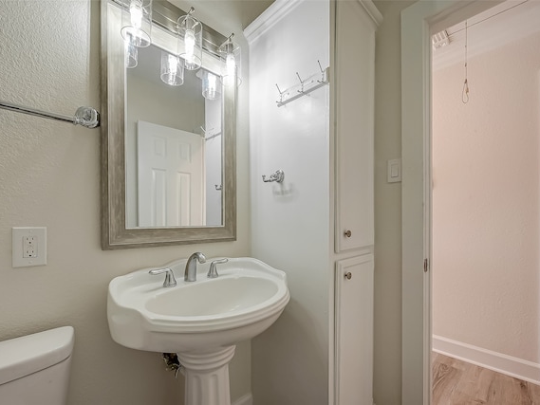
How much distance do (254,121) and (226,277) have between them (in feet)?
2.73

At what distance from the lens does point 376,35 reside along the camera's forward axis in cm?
135

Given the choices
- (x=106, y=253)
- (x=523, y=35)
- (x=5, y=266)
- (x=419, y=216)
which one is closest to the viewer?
(x=5, y=266)

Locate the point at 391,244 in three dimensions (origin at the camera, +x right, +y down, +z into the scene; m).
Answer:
(0.60, 0.21, 1.27)

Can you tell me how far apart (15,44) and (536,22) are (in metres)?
2.75

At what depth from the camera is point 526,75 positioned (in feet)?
5.66

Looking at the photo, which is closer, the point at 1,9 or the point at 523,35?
the point at 1,9

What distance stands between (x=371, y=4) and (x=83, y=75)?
50.8 inches

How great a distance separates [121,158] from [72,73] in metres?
0.31

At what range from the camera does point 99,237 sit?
878mm

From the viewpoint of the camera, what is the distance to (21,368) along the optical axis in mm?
585

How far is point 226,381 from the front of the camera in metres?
0.90

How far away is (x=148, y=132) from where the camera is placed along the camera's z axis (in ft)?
3.38

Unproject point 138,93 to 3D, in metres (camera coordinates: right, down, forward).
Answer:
(-0.54, -0.45, 1.00)

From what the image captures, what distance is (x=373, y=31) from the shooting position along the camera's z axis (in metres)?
1.33

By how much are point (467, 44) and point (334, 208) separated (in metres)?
1.92

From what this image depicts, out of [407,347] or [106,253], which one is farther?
[407,347]

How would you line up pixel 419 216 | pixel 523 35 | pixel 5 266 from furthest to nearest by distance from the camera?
1. pixel 523 35
2. pixel 419 216
3. pixel 5 266

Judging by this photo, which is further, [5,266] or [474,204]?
[474,204]

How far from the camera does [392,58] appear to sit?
1285mm

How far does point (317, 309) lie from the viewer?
3.48 ft

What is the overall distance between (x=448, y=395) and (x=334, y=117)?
1.79 m

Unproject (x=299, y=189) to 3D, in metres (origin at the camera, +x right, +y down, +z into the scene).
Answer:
(0.13, -0.06, 1.14)
